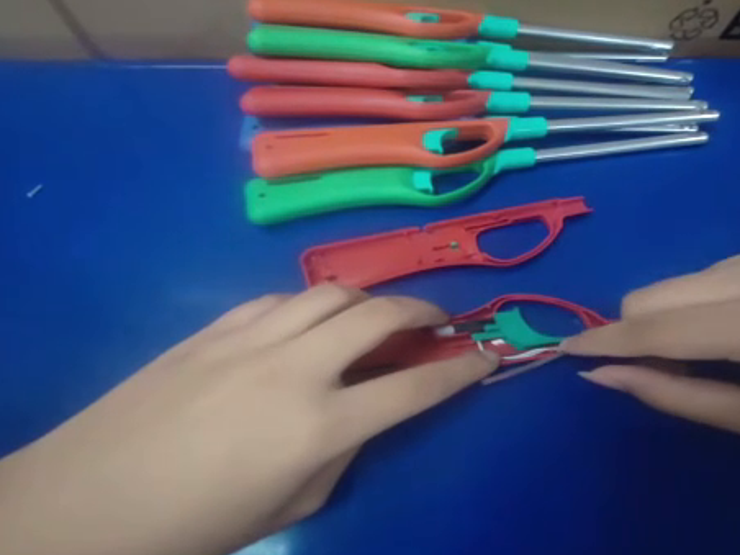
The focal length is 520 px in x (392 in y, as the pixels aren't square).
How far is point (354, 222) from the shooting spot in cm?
27.2

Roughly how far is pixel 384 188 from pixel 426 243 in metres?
0.043

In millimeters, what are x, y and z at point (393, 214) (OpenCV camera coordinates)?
(13, -44, 272)

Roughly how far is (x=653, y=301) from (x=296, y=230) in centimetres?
17.5

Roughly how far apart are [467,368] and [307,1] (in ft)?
0.852

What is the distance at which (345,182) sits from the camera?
0.265 meters

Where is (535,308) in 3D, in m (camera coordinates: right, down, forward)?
(0.077, 0.019, 0.237)

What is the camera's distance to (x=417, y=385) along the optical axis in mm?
180

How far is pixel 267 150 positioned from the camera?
25.7 centimetres

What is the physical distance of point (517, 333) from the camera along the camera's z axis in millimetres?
224

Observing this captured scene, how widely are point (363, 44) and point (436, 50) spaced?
1.65 inches

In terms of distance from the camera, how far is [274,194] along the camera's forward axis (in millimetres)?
265

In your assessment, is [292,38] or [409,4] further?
[409,4]

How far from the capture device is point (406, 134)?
0.862 ft

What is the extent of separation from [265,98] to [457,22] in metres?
0.135

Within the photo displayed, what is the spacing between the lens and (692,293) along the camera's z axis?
0.534ft

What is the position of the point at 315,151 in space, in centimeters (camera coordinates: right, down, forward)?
(-2.6, -8.2, 25.6)

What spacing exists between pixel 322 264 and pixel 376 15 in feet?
0.600

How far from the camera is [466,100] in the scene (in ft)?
0.898
